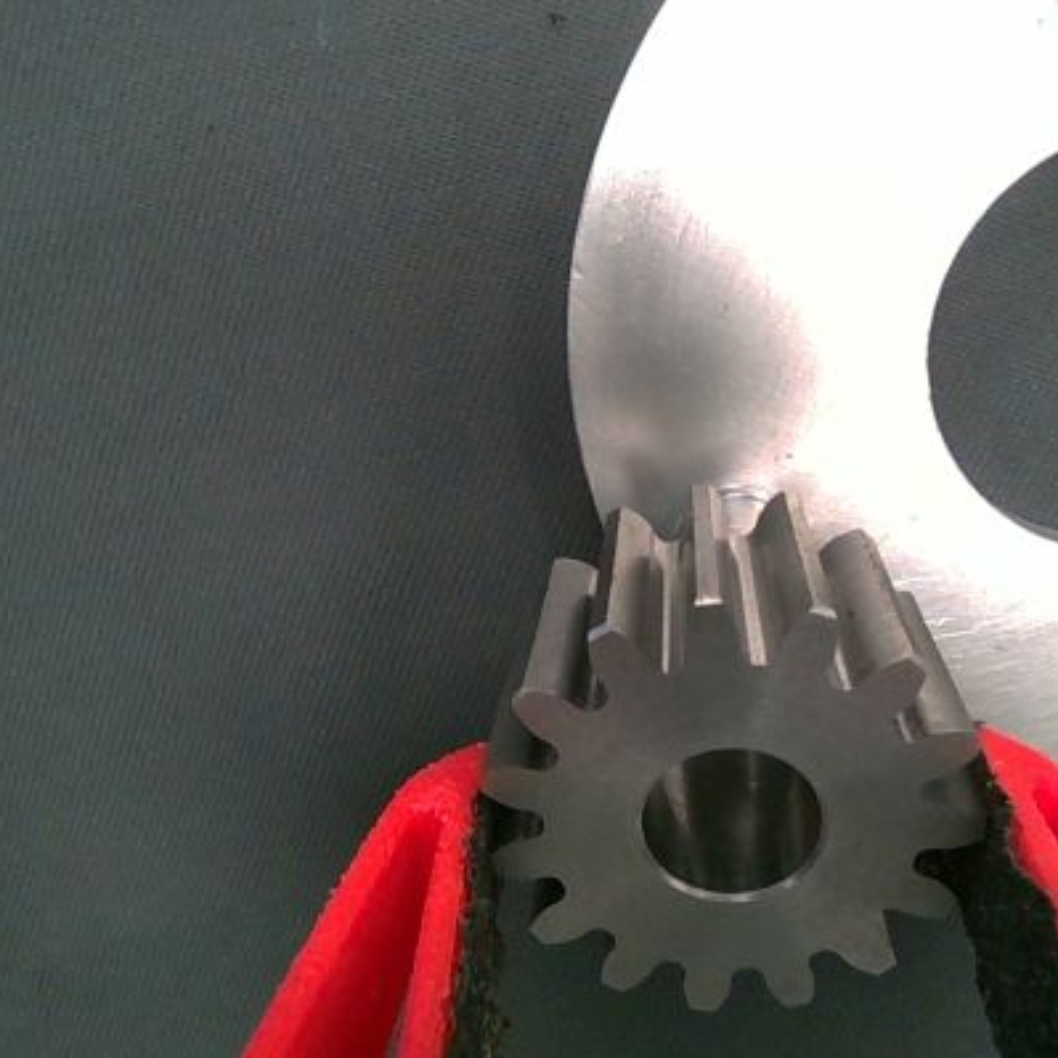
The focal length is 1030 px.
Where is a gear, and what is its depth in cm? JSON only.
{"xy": [717, 799], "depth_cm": 9.2}
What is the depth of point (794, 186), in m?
0.120
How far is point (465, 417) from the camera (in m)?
0.141
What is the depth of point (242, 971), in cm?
17.1
